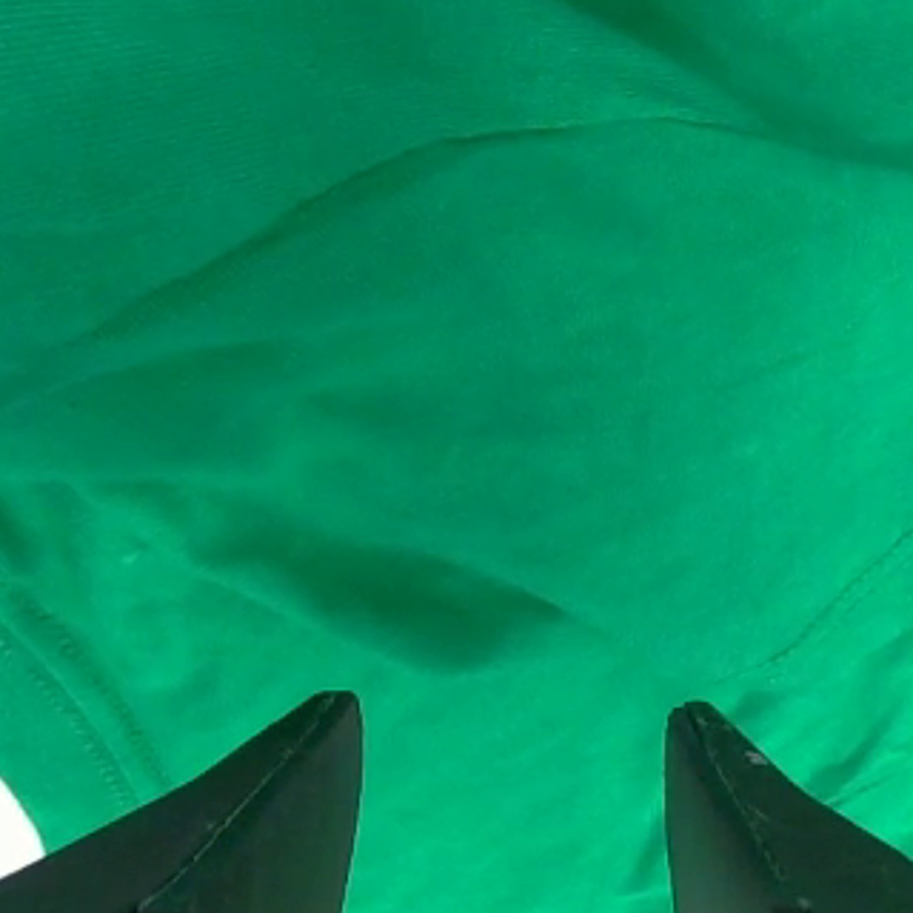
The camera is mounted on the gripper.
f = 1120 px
What's the lateral misalignment of the green t-shirt seen at (x=589, y=320) relative to the jaws? A rough figure will do.
Right: 1 cm.

Compute the distance along the gripper's forward axis from the finger tips to the green t-shirt seen at (x=589, y=320). A rough figure will do.
About 6 cm.

